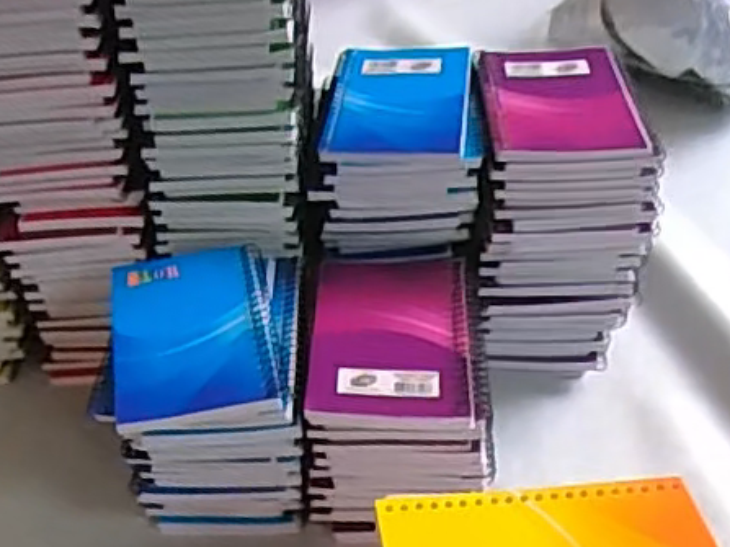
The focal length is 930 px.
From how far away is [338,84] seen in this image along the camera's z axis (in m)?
0.612

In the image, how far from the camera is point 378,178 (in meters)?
0.551

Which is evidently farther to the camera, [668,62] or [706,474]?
[668,62]

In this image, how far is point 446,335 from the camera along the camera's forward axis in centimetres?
49.9

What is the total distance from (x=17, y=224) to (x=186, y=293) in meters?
0.136

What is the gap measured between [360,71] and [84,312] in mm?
244

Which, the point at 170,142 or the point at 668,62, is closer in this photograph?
the point at 170,142

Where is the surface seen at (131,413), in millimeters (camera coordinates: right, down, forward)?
(-114, 68, 440)

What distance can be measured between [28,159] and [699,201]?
557 millimetres

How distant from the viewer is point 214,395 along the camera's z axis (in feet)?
1.464

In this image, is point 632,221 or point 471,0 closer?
point 632,221

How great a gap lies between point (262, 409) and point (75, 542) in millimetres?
168

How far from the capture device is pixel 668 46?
92.1 centimetres

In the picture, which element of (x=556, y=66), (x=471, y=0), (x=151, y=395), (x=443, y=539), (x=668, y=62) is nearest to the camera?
(x=443, y=539)

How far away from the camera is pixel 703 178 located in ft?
2.823

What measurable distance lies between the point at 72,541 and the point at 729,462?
39.0 centimetres

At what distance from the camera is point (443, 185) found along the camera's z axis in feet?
1.814

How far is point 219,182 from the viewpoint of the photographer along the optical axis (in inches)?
21.84

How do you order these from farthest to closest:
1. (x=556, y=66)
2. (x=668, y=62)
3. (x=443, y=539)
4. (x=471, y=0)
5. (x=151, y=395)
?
(x=471, y=0), (x=668, y=62), (x=556, y=66), (x=151, y=395), (x=443, y=539)

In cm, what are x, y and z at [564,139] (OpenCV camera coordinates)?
(11.0, -7.4, 54.4)

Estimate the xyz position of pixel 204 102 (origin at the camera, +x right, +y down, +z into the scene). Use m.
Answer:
(-0.090, -0.096, 0.521)

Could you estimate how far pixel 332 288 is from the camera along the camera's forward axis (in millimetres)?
537

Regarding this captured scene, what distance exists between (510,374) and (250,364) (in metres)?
0.234
